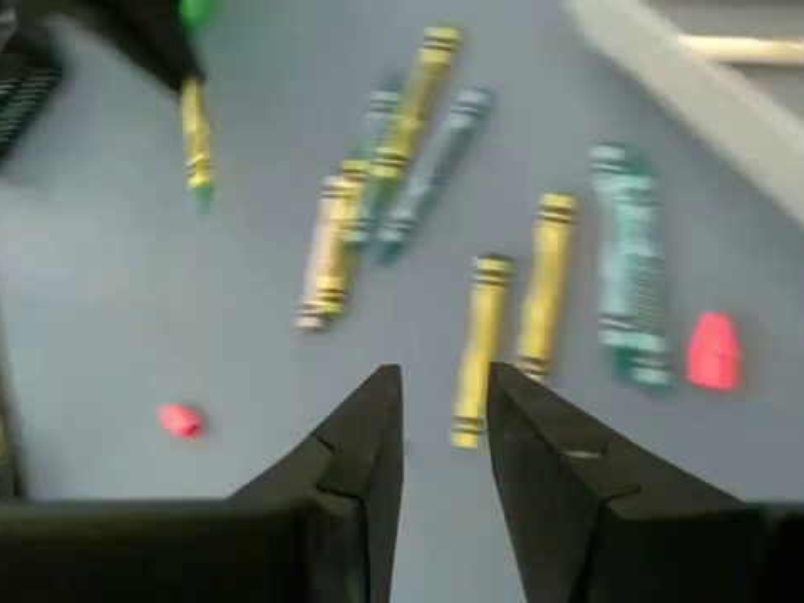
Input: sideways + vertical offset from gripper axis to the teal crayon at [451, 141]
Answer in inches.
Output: right 0.6 and up 1.4
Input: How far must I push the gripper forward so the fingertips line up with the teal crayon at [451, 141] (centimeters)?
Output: 16.2
